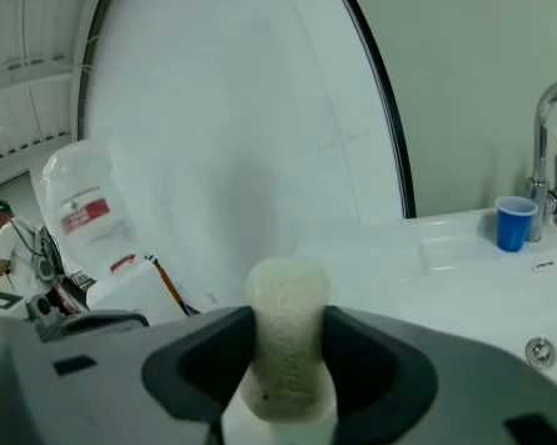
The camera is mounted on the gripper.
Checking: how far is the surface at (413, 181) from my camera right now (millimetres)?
410
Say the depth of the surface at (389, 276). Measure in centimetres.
31.2
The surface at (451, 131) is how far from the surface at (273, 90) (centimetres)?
43.7
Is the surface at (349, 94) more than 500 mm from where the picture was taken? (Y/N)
N
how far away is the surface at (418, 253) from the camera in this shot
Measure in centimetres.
31.6
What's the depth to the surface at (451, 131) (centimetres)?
32.1
